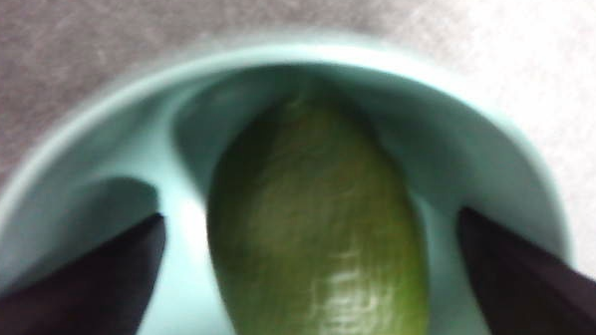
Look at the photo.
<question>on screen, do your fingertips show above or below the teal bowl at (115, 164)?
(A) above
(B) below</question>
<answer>(B)</answer>
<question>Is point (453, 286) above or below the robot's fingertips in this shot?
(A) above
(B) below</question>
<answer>(B)</answer>
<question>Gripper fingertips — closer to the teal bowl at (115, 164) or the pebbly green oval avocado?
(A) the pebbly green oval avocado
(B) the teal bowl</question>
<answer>(A)</answer>
